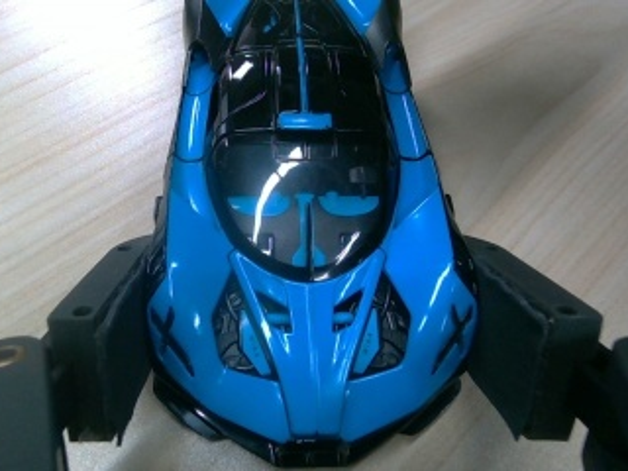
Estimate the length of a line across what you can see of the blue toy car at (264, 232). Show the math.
Physical size ≈ 5.8 cm
Opposite edges: (156, 232), (458, 232)
Size in pixels = 458 - 156 = 302 px
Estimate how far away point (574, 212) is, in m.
0.123
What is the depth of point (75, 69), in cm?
15.4
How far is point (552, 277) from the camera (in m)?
0.112
